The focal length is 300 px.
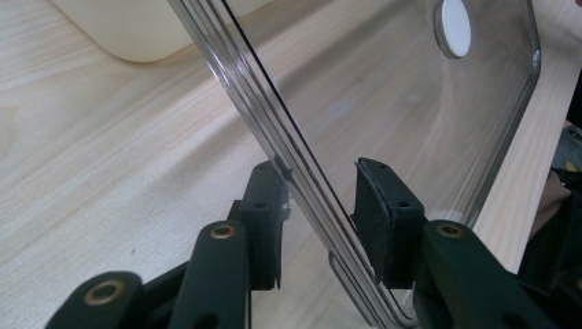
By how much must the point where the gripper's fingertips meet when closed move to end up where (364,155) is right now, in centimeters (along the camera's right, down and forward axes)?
(3.6, -1.3, 7.4)

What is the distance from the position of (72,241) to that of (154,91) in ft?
0.287

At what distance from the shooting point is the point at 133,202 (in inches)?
5.51

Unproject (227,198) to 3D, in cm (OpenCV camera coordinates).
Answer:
(-3.3, 1.7, 15.3)

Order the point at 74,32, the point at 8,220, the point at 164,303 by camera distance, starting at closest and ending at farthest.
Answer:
the point at 164,303
the point at 8,220
the point at 74,32

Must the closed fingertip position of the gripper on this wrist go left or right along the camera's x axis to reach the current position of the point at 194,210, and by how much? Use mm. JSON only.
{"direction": "left", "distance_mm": 57}

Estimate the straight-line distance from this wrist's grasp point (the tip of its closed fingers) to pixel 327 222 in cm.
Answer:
2.1

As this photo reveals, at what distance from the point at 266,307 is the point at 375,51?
0.202 meters

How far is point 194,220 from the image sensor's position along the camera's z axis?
0.470 feet

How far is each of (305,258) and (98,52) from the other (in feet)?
0.537

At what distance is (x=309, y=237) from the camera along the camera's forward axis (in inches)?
6.08

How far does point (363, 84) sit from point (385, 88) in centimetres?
1.8

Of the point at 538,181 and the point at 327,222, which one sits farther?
the point at 538,181

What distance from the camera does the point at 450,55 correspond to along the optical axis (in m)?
0.262

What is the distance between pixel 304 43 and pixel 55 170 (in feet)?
0.563

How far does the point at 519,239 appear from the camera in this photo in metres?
0.187

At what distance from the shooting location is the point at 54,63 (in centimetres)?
16.0

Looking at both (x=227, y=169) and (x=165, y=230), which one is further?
(x=227, y=169)

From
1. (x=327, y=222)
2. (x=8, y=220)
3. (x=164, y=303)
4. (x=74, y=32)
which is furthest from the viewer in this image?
(x=74, y=32)

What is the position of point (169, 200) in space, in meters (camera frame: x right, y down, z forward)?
(-0.059, 0.018, 0.145)

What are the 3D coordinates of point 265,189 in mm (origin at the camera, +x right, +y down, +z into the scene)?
(-7, 7, 87)

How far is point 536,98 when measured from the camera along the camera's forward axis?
0.263m

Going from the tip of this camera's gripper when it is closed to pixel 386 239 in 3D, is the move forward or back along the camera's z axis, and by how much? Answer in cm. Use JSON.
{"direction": "back", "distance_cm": 3.7}

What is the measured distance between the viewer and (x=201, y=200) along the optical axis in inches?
5.85

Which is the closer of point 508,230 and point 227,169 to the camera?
point 227,169

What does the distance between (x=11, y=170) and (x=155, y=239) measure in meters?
0.071

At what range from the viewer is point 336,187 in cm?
17.2
